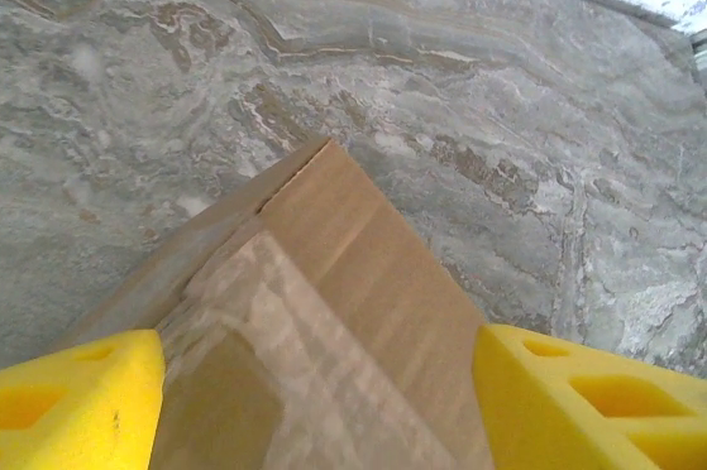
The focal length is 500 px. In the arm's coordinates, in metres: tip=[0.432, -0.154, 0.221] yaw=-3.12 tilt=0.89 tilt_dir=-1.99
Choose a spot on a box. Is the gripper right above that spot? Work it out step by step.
Box: pixel (318, 331)
Spot straight below the gripper: (256, 350)
Error right in the image ~ 0.017 m
Error up in the image ~ 0.005 m
Image right, in the arm's axes = (cos(yaw), sin(yaw)) = (cos(-3.12), sin(-3.12)) = (-1.000, -0.022)
Image up, in the arm's axes = (-sin(yaw), cos(yaw)) = (0.022, -1.000)
Move = error right * image right + error up * image up = 0.017 * (-1.000, -0.022) + 0.005 * (0.022, -1.000) = (-0.017, -0.005) m
Target = tip + move = (0.432, -0.154) + (-0.017, -0.005) = (0.415, -0.159) m
Distance to move = sqrt((-0.017)**2 + (-0.005)**2) = 0.018 m
Lined up (within 0.02 m)? 0.018 < 0.02, so yes
